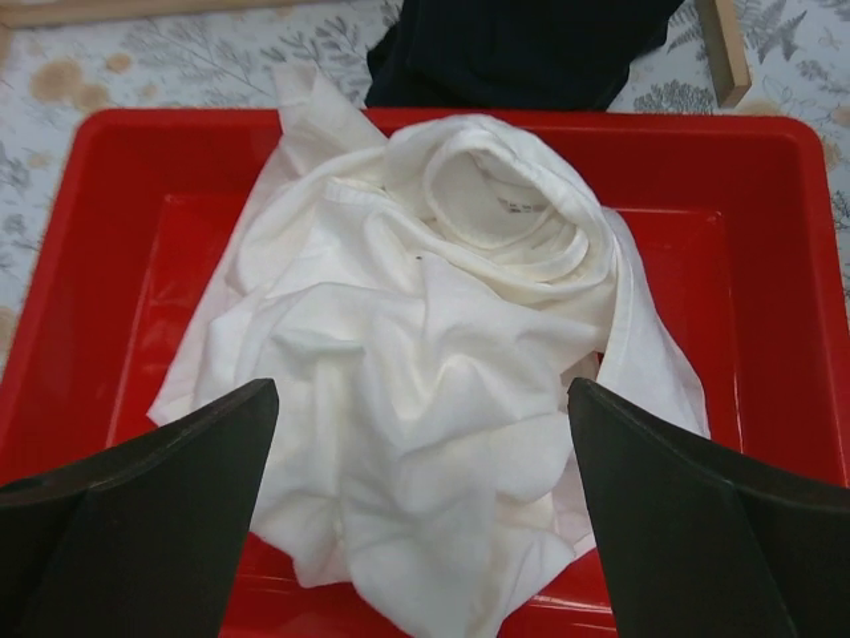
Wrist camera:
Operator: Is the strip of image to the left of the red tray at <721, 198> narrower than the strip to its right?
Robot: no
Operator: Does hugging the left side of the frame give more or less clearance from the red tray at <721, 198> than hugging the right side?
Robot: more
